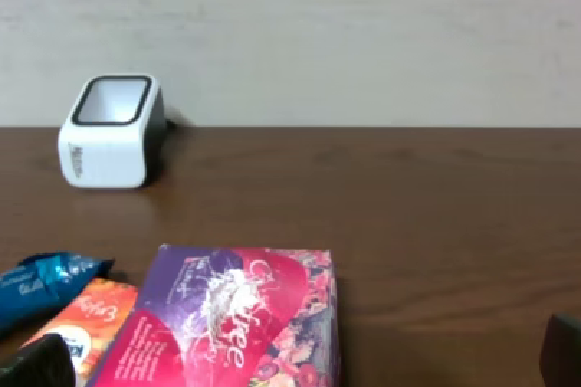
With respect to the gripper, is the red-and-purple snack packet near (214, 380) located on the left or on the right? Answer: Left.
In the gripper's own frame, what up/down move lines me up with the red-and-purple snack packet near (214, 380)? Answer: Down 9.8 centimetres.
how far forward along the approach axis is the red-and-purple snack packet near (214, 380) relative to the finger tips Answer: About 9.1 centimetres.
